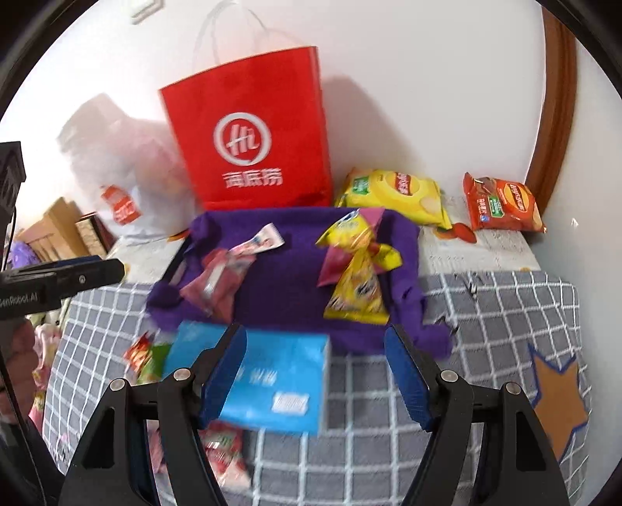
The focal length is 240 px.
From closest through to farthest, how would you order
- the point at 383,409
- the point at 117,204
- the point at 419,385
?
1. the point at 419,385
2. the point at 383,409
3. the point at 117,204

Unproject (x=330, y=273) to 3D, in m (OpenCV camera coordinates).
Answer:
(0.018, 0.010, 0.293)

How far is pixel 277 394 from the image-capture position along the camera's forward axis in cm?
16.6

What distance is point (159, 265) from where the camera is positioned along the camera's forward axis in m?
0.363

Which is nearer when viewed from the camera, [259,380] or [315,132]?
[259,380]

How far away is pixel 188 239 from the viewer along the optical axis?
0.347 meters

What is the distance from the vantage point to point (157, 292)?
27.1 cm

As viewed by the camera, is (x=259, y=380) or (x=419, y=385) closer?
(x=419, y=385)

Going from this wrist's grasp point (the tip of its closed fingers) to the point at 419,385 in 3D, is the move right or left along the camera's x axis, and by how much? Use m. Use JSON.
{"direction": "right", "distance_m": 0.034}

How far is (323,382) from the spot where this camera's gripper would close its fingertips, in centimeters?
7.0

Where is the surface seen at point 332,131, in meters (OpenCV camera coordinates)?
(0.030, -0.234, 0.372)

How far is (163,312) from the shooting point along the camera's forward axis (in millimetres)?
249

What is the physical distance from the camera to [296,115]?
255 millimetres

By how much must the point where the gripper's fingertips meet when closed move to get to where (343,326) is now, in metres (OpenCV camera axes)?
(0.029, 0.031, 0.128)

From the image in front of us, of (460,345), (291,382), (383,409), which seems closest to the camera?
(291,382)

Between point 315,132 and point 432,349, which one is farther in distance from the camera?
point 315,132

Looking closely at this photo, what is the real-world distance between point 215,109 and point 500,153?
1.684 feet

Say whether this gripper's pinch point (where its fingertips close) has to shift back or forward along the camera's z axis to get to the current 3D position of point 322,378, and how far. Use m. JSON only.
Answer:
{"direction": "forward", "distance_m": 0.045}

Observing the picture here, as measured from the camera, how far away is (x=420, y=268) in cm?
30.4

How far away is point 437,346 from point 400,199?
0.758 feet

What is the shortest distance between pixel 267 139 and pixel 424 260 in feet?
0.894

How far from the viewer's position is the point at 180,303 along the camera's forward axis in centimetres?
29.6

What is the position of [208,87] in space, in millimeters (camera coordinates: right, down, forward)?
(-140, -232, 227)

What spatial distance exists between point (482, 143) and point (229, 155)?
45.3cm

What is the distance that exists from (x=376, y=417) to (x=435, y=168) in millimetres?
426

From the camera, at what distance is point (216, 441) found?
0.546 ft

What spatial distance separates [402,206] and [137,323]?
44.5 cm
